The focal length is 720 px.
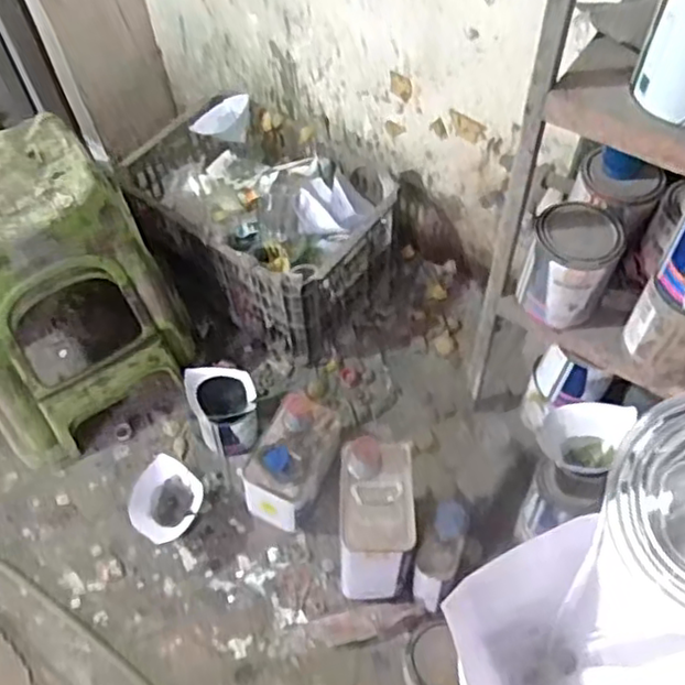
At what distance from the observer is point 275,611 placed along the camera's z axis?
4.080ft

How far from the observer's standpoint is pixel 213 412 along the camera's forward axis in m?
1.306

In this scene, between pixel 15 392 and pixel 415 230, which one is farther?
pixel 415 230

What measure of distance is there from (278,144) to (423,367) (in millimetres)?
573

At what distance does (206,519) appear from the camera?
132.8 cm

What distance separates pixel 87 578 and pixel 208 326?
0.538 m

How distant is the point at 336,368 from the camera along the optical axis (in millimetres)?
1471

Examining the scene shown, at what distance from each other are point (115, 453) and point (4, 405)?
23.3cm

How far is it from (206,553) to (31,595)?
30.0cm

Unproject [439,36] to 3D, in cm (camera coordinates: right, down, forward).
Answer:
(16.1, -50.4, 117.6)

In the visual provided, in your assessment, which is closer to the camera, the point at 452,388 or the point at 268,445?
the point at 268,445

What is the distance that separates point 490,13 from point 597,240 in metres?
0.440

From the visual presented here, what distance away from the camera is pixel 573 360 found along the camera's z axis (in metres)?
1.036

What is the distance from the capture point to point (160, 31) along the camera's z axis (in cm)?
166.5

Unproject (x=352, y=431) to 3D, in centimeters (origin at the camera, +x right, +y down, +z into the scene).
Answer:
(2.0, 17.0, 139.8)

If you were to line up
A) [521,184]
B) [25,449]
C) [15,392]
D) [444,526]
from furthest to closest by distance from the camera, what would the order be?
1. [25,449]
2. [15,392]
3. [444,526]
4. [521,184]

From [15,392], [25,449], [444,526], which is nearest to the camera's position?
[444,526]

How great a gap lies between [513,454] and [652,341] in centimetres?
42.7

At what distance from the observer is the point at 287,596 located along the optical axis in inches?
49.52

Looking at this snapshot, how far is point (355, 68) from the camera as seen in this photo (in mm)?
1347

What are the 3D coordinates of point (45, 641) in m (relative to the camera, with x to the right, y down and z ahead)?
(-0.491, 0.494, 1.217)

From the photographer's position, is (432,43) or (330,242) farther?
(330,242)

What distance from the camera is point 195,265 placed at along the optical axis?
1486 millimetres
